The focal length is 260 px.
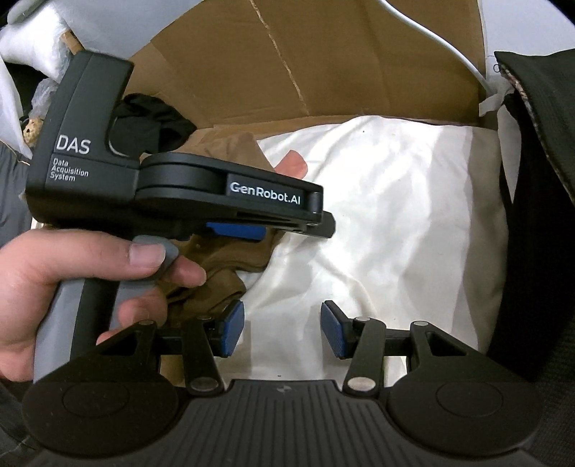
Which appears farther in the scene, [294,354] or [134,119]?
[134,119]

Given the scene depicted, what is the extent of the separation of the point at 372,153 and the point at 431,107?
11.0 cm

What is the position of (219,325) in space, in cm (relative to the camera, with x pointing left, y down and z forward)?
(2.5, 3.1, 9.6)

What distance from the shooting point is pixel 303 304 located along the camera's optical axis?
7.20 inches

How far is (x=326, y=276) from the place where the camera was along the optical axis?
0.622 ft

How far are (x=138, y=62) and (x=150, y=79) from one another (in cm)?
4.9

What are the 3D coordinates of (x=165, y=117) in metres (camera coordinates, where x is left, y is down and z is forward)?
(0.248, -0.264, 0.476)

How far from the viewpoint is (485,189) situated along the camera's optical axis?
0.163 m

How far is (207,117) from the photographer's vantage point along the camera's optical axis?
1.486 feet

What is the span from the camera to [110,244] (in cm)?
9.5

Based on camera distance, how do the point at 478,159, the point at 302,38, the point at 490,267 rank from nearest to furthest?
the point at 490,267 → the point at 478,159 → the point at 302,38

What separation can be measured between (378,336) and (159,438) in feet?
0.233

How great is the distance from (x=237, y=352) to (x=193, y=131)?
1.548 ft

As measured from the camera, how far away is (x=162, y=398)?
0.048 metres

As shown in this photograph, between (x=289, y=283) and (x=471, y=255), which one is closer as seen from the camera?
(x=471, y=255)

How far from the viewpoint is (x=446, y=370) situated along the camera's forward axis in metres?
0.055

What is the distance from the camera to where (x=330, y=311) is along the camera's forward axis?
119mm

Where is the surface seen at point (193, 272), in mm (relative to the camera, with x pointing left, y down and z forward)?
(51, 16, 142)

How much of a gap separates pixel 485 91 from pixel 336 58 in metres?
0.166

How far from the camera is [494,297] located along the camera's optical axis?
0.131 meters

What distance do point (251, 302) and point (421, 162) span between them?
17.9 cm

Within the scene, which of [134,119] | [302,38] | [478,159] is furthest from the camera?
[134,119]

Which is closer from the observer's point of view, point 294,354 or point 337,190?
point 294,354
